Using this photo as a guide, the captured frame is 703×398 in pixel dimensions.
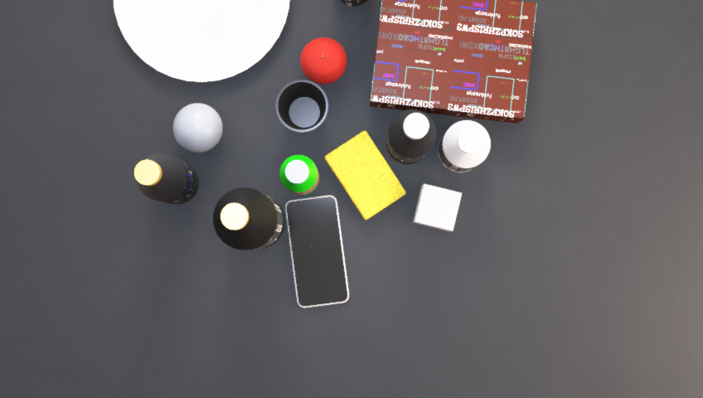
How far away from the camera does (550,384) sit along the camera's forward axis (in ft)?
5.202

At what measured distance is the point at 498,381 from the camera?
1.586 meters

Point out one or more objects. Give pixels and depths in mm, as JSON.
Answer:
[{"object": "cup", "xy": [302, 105], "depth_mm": 1598}]

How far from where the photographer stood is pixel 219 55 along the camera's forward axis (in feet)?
5.237

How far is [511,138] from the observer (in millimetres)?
1599

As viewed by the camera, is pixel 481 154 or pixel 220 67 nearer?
pixel 481 154

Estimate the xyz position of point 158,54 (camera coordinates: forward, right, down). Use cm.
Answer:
(159.1, -26.4, -19.8)

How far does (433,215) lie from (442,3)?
0.283m

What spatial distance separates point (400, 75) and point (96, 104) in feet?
1.390

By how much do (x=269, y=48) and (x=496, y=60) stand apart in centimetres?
30.8

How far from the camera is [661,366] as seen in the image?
5.202ft

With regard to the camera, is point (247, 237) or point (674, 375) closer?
point (247, 237)

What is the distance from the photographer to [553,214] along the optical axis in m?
1.595

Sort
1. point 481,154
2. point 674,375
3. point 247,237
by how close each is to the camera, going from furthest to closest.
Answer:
point 674,375
point 481,154
point 247,237

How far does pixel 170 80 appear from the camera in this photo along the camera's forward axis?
1605 millimetres

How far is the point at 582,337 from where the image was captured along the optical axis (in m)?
1.588

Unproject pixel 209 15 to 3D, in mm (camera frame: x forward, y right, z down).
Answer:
(1604, -197, -254)

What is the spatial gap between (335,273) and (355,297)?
4.4cm
